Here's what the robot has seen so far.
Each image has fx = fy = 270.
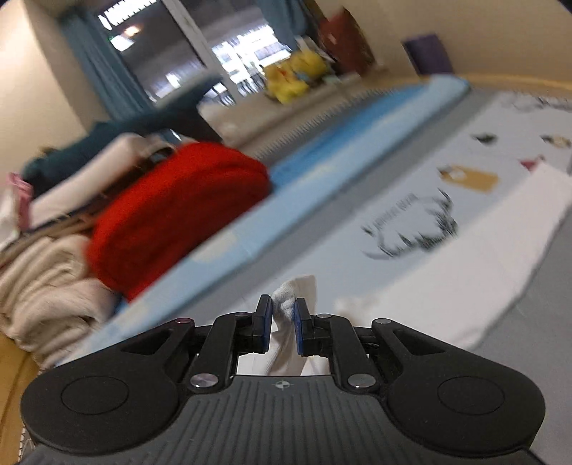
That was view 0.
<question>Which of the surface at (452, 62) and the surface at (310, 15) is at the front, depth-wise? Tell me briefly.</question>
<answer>The surface at (452, 62), I think.</answer>
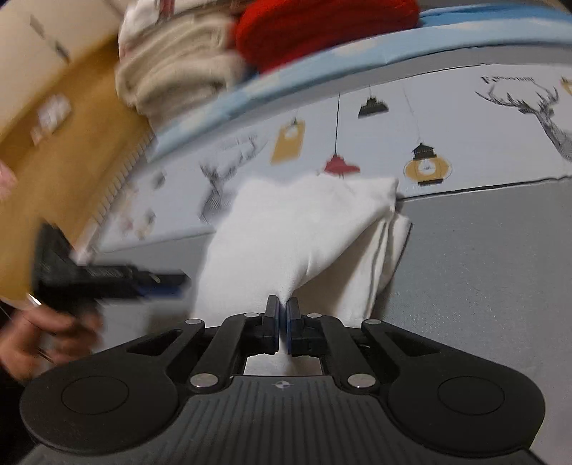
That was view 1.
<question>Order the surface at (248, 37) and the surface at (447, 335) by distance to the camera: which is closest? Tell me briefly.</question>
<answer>Looks like the surface at (447, 335).</answer>
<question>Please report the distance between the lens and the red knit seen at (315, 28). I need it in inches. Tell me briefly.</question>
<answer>It's 23.2 inches away.</answer>
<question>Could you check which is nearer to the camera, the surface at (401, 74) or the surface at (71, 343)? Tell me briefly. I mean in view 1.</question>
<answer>The surface at (71, 343) is closer.</answer>
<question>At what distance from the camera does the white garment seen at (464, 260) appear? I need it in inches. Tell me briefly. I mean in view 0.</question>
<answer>Roughly 11.3 inches.</answer>
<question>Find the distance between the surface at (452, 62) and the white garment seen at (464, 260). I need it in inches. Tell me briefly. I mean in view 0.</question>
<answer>I'd say 50.2 inches.</answer>
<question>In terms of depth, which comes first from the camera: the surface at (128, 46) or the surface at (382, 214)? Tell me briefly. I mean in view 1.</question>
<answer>Looks like the surface at (382, 214).</answer>
